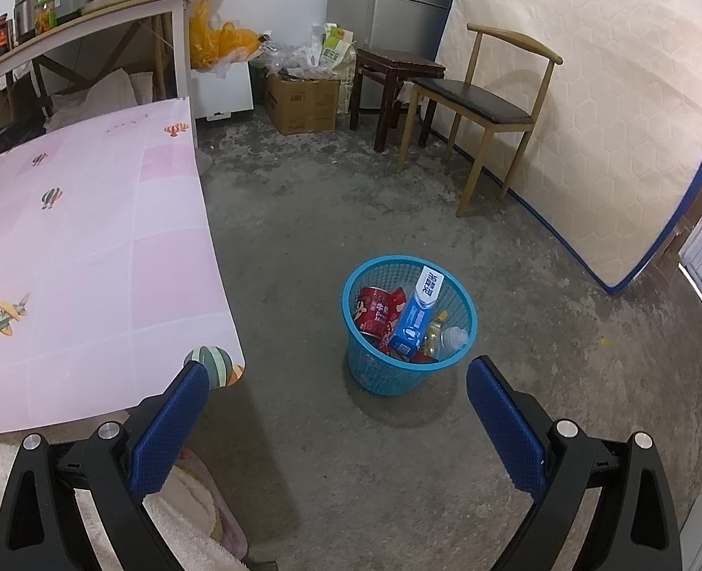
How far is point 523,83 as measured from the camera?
1042 millimetres

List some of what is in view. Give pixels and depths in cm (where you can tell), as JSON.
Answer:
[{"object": "leaning mattress", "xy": [598, 102]}, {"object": "red can", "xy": [374, 312], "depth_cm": 59.8}, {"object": "cardboard box", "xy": [302, 104], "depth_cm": 131.2}, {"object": "blue mesh waste basket", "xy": [364, 368]}, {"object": "clear plastic bottle", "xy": [446, 338]}, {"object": "wooden chair", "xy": [484, 107], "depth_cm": 87.4}]

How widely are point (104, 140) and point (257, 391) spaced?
57.4 centimetres

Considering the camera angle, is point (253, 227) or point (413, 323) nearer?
point (413, 323)

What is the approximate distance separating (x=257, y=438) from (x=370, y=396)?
256mm

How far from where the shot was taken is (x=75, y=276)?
198 mm

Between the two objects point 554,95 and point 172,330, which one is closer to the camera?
point 172,330

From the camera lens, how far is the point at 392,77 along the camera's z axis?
1.101 m

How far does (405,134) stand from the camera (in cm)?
116.5

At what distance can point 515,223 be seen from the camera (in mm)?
1164

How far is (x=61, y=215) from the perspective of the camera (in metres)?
0.242

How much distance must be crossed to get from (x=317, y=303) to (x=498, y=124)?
76.6cm

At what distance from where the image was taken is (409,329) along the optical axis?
1.657ft

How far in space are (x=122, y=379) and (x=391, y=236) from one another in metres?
0.917

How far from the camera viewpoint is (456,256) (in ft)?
3.240

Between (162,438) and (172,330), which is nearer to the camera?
(162,438)

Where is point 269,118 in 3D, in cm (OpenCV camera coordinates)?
(-41.7, -87.3, 147.4)

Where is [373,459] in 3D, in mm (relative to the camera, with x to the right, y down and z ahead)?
(49, 352, 583)
